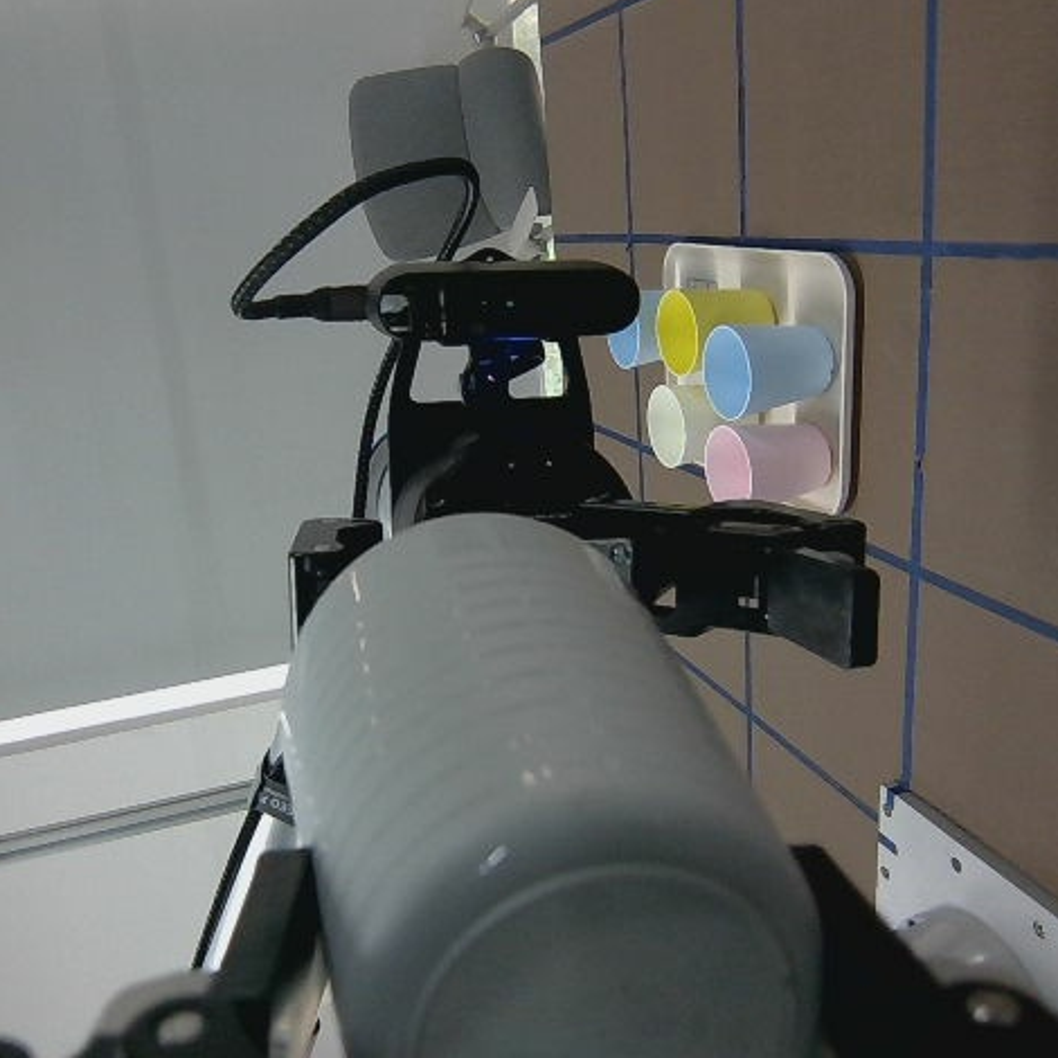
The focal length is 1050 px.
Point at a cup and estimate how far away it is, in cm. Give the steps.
Pixel: (759, 370)
Endpoints: (705, 372), (834, 372)
Apparent span = 834 - 705 = 129 px
Physical span: about 10.1 cm
Distance from the camera = focal length * physical span / apparent span = 1050 * 10.1 / 129 = 82.2 cm
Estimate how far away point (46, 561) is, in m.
2.301
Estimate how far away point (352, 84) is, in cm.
213.3
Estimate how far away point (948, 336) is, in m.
0.719
